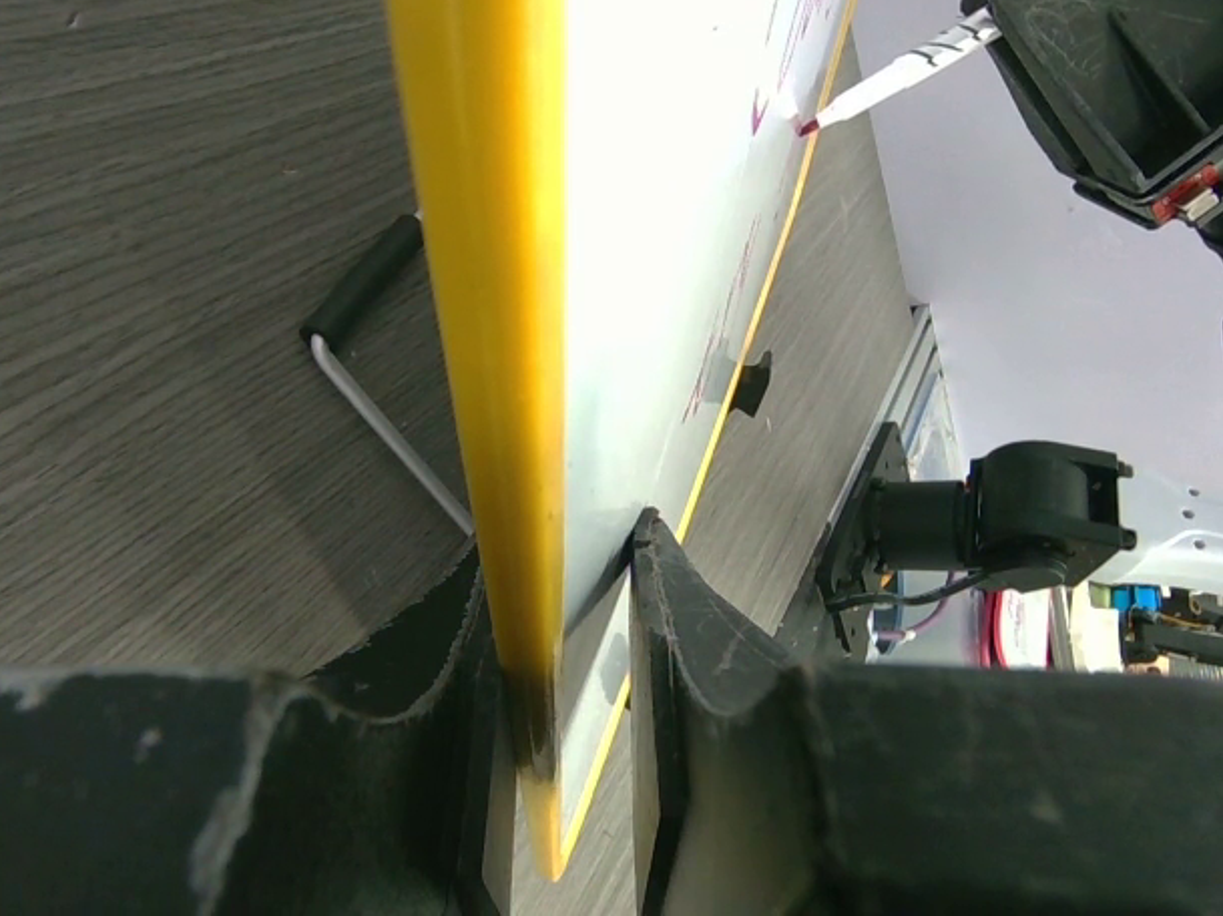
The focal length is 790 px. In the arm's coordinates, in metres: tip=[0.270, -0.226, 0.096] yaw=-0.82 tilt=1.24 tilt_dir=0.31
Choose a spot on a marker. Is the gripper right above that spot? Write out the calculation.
Marker: pixel (974, 33)
Going straight down, the gripper lands at: (307, 541)
Offset right in the picture ≈ 0.134 m
Offset up in the picture ≈ 0.158 m
Picture right, in the arm's axes = (cos(yaw), sin(yaw)) = (cos(-0.82), sin(-0.82)) = (0.682, -0.731)
Picture up, in the arm's axes = (-sin(yaw), cos(yaw)) = (0.731, 0.682)
Move = offset right * picture right + offset up * picture up = 0.134 * (0.682, -0.731) + 0.158 * (0.731, 0.682) = (0.207, 0.010) m
New position = tip + move = (0.270, -0.226) + (0.207, 0.010) = (0.477, -0.216) m
Length of the move = sqrt(0.207^2 + 0.010^2) = 0.207 m
Lined up (within 0.02 m)? 0.207 >= 0.02, so no
